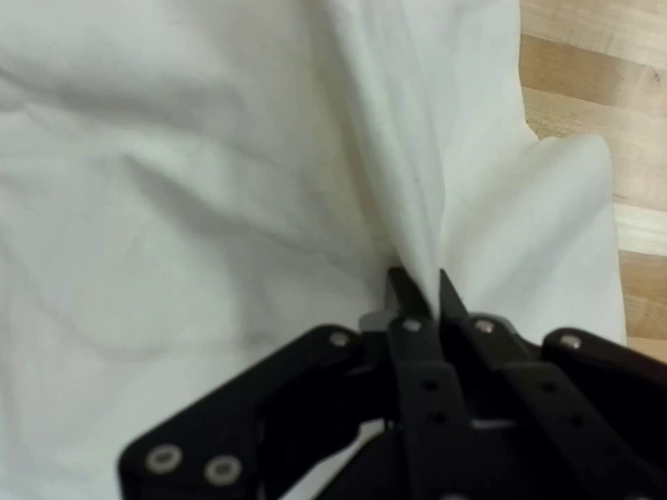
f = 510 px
Query: Please tell me the depth of the spot at [67, 50] as seen from the camera.
Result: Seen from the camera, the spot at [67, 50] lies at a depth of 210 mm.
Query: So is the spot at [168, 357] further from the camera than 100 mm, would you say? True or false?
Result: True.
Query: How far away does the spot at [101, 156] sit from the point where this was shot?
Result: From where the picture was taken, the spot at [101, 156] is about 228 mm away.
